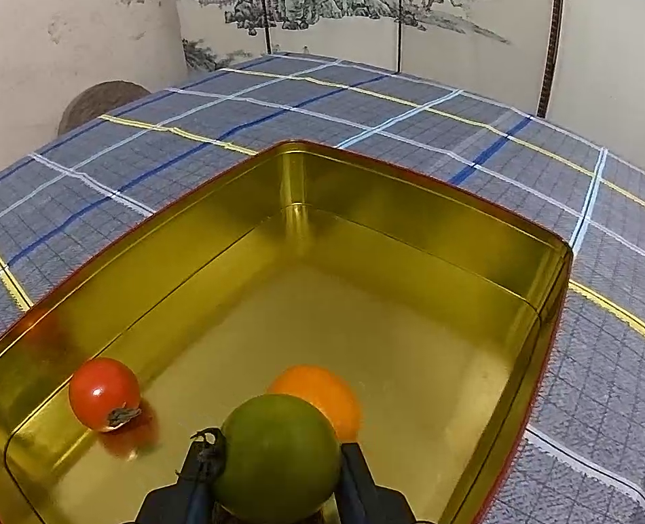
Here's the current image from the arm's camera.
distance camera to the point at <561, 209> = 0.30 metres
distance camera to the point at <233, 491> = 0.09 metres
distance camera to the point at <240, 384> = 0.17 metres
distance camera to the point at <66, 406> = 0.16 metres
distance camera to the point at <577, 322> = 0.21 metres
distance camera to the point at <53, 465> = 0.14 metres
